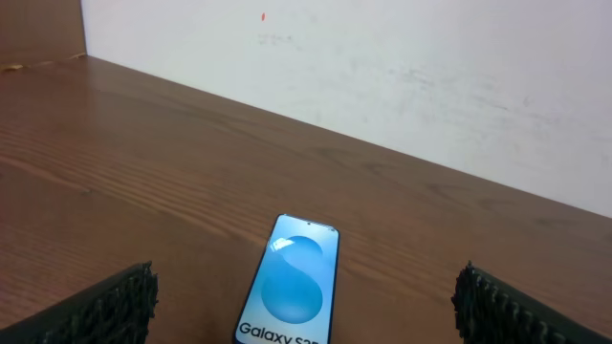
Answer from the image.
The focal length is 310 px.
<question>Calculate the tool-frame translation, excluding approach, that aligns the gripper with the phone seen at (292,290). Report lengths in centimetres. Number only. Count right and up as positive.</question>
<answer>-1.4, -14.5</answer>
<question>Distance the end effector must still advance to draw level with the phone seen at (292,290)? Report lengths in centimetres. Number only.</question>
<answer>13.2</answer>
